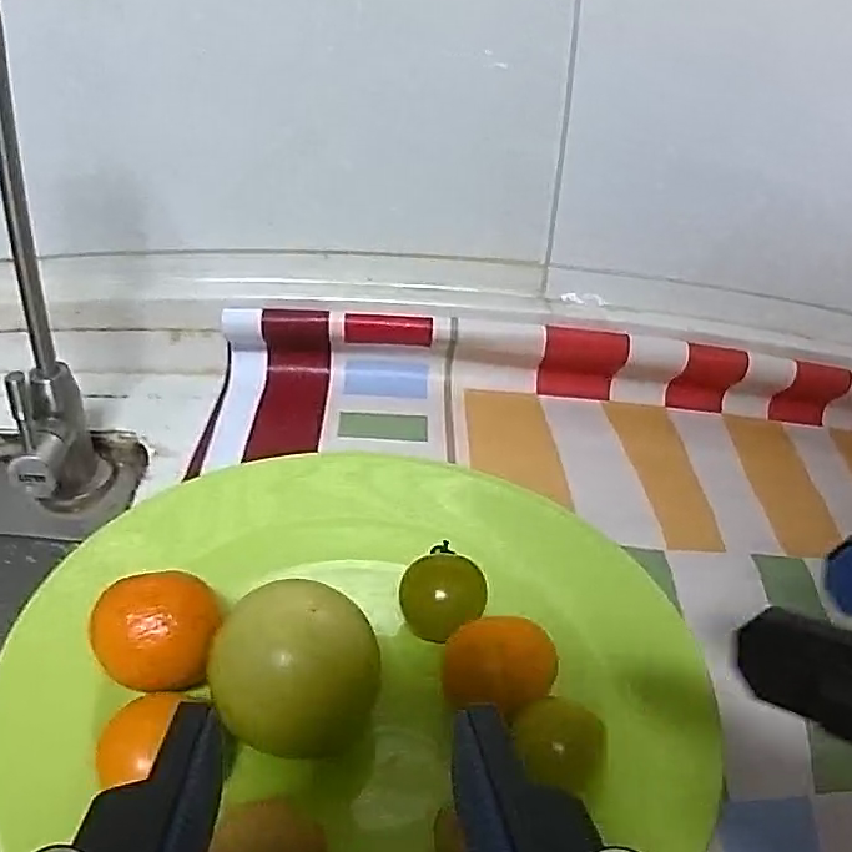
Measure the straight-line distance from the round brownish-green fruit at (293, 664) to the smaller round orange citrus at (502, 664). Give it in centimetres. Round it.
6 cm

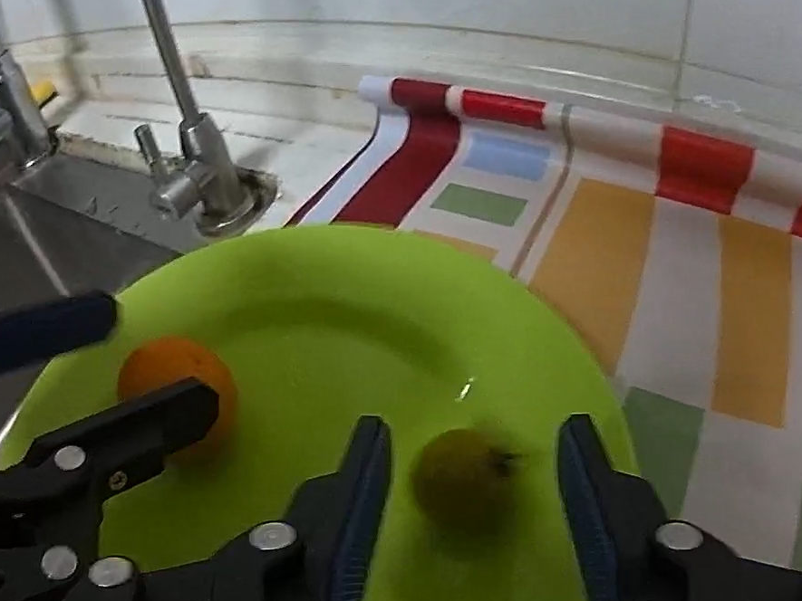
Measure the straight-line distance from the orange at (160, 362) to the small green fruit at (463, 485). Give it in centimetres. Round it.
10 cm

